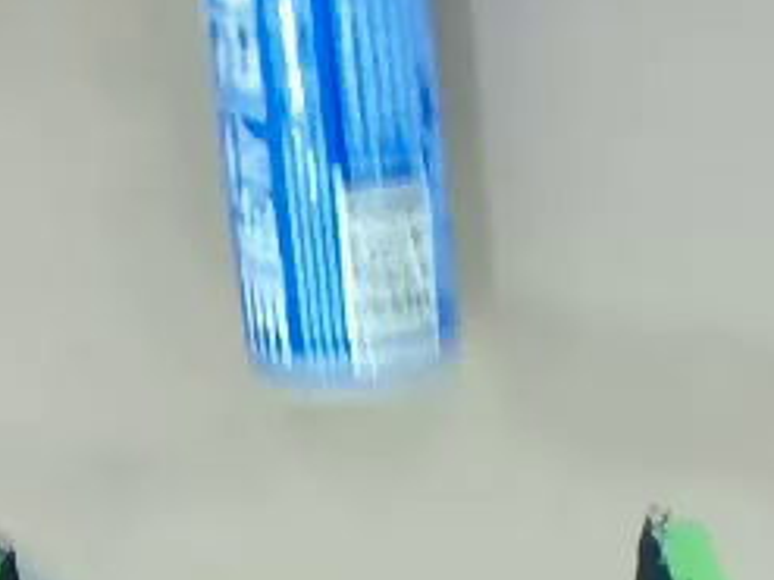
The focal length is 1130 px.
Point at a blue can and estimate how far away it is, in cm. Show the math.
Pixel: (324, 95)
Endpoints: (217, 104), (438, 80)
Apparent size = sqrt((438 - 217)**2 + (104 - 80)**2) = 222 px
Physical size ~ 4.9 cm
Depth = focal length * physical size / apparent size = 1130 * 4.9 / 222 = 24.9 cm
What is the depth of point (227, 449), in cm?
33.1
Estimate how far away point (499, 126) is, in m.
0.272
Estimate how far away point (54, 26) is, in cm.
32.8
